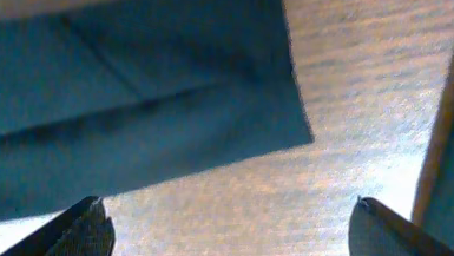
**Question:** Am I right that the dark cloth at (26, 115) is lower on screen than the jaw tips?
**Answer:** no

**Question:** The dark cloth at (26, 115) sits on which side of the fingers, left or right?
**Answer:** left

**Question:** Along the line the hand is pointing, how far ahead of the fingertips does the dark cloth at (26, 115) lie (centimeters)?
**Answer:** 8.3

